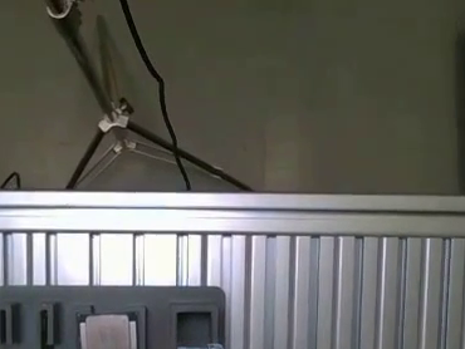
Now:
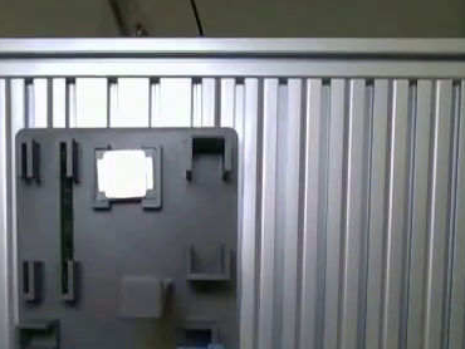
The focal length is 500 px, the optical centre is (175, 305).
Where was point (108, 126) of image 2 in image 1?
[91, 283]
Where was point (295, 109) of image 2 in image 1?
[284, 267]
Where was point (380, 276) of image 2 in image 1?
out of view
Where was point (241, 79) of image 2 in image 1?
[228, 236]
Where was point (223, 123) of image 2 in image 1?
[209, 282]
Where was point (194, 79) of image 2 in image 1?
[179, 235]
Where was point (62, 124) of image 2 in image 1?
[42, 282]
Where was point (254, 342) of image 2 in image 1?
out of view
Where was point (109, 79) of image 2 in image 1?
[91, 234]
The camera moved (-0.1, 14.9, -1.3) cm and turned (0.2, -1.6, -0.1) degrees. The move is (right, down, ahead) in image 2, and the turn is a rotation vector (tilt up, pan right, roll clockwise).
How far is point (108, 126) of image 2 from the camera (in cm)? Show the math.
In image 1: (91, 283)
Lens distortion: small
Corrected for the turn = (91, 283) rotated by (-0.2, 1.6, 0.1) degrees = (105, 285)
Disparity in y = 285 - 126 = 159 px
Pixels from centre = 285 - 305 = -20 px
Depth = (focal length * move down - pixels from centre * move ahead) / disparity = (500 * 14.9 - (-20) * (-1.3)) / 159 = (7450 - 26) / 159 = 7424 / 159 = 46.7 cm
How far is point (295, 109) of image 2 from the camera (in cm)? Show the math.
In image 1: (284, 267)
Lens distortion: small
Corrected for the turn = (284, 267) rotated by (-0.2, 1.6, 0.1) degrees = (299, 269)
Disparity in y = 269 - 109 = 160 px
Pixels from centre = 269 - 305 = -36 px
Depth = (focal length * move down - pixels from centre * move ahead) / disparity = (500 * 14.9 - (-36) * (-1.3)) / 160 = (7450 - 46.8) / 160 = 7403.2 / 160 = 46.3 cm
